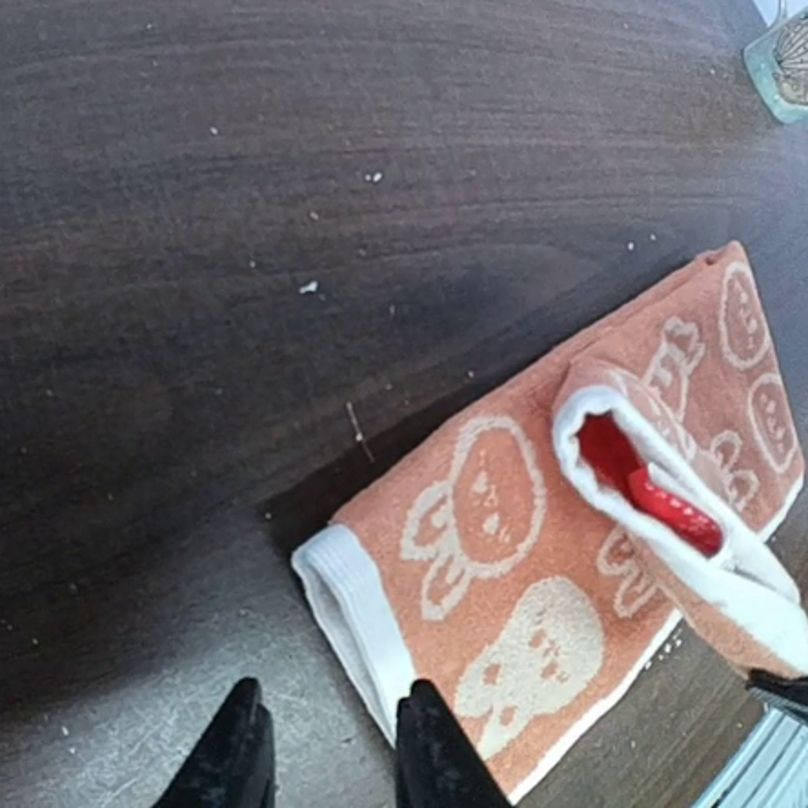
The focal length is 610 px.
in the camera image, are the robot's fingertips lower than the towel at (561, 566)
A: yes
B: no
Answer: A
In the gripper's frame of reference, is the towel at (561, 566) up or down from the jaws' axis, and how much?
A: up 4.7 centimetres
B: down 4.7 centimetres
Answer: B
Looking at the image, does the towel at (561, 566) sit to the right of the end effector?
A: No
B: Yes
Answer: B
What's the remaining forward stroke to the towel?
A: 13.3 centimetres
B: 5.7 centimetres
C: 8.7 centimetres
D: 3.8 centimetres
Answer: C
